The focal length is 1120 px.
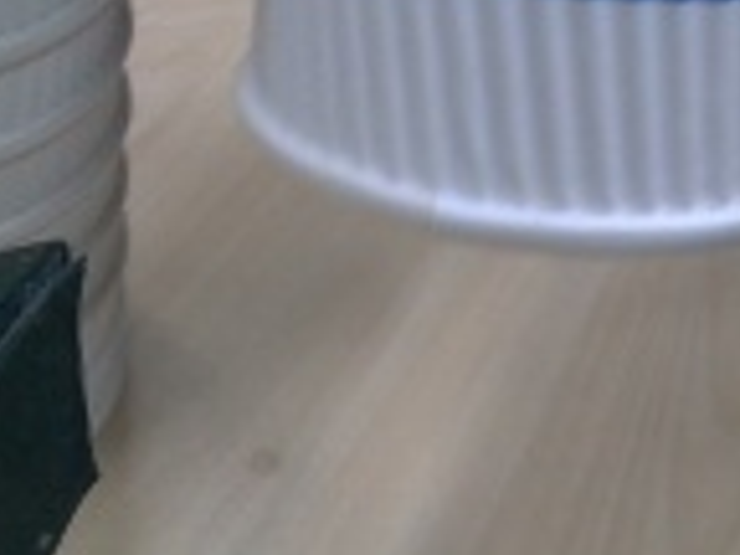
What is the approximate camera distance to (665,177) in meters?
0.100

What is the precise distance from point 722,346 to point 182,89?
0.151 metres

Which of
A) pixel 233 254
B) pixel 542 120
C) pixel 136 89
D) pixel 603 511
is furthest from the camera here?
pixel 136 89

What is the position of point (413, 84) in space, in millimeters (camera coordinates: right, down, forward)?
(4, -18, 102)

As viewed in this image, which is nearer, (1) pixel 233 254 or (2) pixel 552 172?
(2) pixel 552 172

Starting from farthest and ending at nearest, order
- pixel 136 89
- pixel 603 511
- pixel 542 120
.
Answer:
pixel 136 89, pixel 603 511, pixel 542 120

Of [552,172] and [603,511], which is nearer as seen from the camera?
[552,172]

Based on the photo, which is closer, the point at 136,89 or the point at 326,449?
the point at 326,449

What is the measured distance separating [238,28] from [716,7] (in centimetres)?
23.9

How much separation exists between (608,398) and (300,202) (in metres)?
0.086

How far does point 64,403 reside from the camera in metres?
0.089

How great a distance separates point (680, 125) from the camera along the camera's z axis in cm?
9.8

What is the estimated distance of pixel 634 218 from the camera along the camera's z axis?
10.1cm

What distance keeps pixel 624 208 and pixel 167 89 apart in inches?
8.27

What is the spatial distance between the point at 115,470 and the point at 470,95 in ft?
0.433

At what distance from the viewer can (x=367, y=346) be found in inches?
9.40

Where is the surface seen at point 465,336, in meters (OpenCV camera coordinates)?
(0.021, 0.013, 0.246)

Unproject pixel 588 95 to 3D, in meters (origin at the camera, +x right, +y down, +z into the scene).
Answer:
(0.019, -0.016, 0.097)

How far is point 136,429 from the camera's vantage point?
0.703 ft

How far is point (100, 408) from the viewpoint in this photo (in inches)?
8.33

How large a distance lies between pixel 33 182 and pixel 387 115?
0.073 meters

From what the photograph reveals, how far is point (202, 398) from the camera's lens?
222mm

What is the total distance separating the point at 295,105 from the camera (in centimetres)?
11.2
